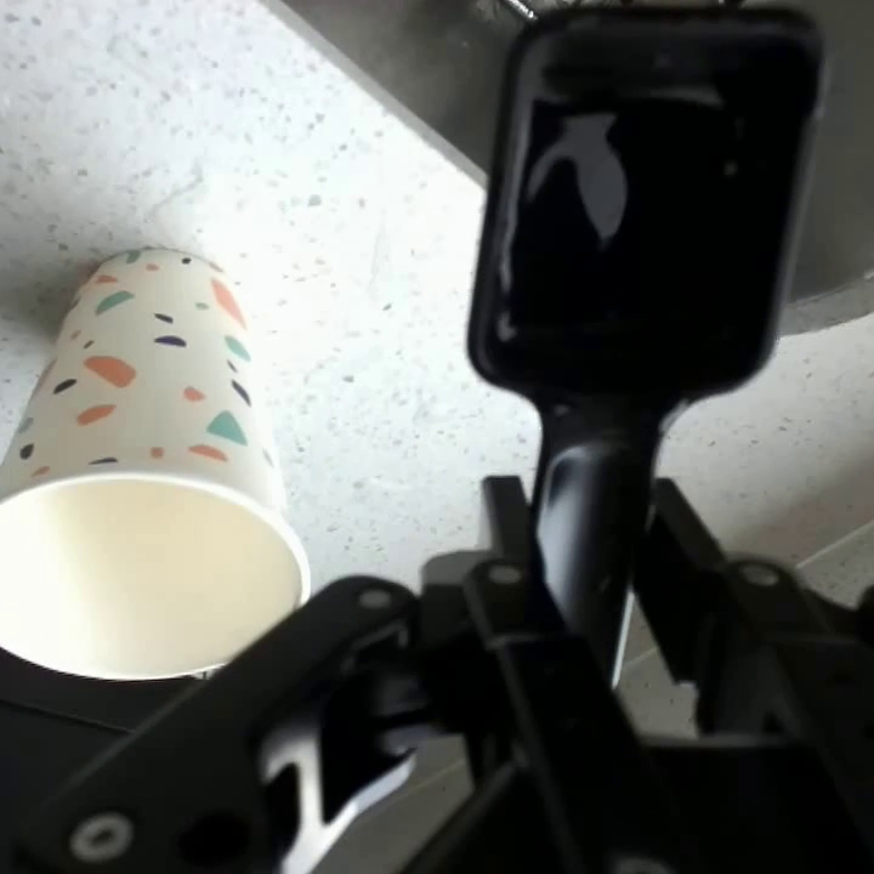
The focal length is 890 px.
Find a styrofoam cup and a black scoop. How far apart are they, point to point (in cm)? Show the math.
Styrofoam cup: at (153, 365), depth ≈ 23.3 cm
Black scoop: at (645, 244), depth ≈ 13.0 cm
Difference across the image ≈ 10.2 cm
Depth difference = 23.3 - 13.0 = 10.3 cm
Total distance = sqrt(difference across the image^2 + depth difference^2) = sqrt(10.2^2 + 10.3^2) = 14.5 cm
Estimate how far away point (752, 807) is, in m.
0.087
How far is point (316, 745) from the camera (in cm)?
10.1
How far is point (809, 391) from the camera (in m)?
0.382
